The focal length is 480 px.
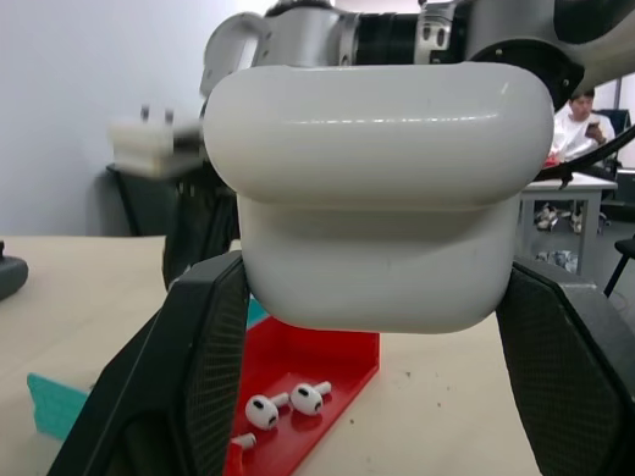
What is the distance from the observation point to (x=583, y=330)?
65 mm

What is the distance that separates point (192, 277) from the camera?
0.277 feet

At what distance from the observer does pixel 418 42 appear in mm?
275

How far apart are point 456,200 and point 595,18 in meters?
0.247

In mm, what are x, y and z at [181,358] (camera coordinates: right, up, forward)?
(-18, -16, 65)

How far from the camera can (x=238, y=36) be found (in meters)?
0.292

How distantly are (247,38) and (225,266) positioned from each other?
0.236 metres

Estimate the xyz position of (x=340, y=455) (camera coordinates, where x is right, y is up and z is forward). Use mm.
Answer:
(11, -111, 243)

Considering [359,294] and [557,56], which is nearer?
[359,294]

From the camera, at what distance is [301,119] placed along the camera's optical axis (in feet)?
0.243

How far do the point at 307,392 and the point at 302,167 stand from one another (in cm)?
22.3

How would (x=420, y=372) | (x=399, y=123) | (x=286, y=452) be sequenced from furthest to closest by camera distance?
(x=420, y=372)
(x=286, y=452)
(x=399, y=123)

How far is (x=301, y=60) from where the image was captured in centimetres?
27.2

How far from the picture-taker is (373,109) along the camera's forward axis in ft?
0.239

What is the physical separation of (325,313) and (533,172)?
44 mm

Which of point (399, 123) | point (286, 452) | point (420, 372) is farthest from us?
point (420, 372)

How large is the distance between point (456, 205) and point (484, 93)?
0.018m

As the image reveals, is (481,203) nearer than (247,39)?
Yes

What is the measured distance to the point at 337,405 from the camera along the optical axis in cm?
28.0

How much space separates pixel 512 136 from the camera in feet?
0.228

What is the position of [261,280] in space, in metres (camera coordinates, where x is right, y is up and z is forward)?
(-0.011, -0.008, 0.093)

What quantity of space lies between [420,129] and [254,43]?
24.4 centimetres

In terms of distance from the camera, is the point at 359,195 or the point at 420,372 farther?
the point at 420,372
